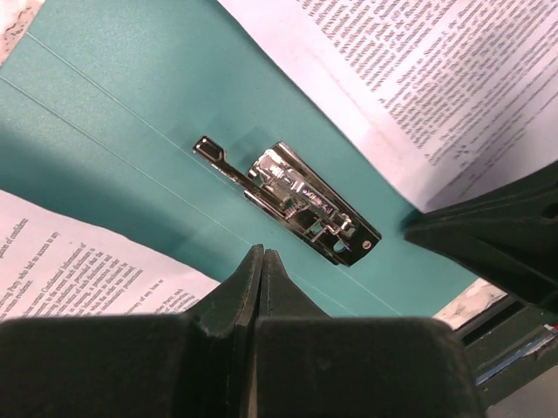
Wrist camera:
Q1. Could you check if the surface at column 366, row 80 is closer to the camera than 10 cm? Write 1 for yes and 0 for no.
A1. 0

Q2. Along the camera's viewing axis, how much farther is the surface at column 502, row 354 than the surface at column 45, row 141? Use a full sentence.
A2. The surface at column 502, row 354 is farther from the camera than the surface at column 45, row 141 by 18.5 cm.

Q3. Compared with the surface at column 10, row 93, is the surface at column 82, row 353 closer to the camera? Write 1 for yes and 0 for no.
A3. 1

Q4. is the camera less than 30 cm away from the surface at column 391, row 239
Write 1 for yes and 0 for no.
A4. 1

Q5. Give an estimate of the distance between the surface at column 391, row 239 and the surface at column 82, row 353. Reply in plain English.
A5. Straight-line distance, the surface at column 391, row 239 to the surface at column 82, row 353: 21.7 cm.

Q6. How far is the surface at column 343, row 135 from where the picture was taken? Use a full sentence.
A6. From where the picture was taken, the surface at column 343, row 135 is about 18.4 cm away.

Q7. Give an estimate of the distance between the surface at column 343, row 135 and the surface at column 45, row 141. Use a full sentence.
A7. A straight line from the surface at column 343, row 135 to the surface at column 45, row 141 would be 14.3 cm long.

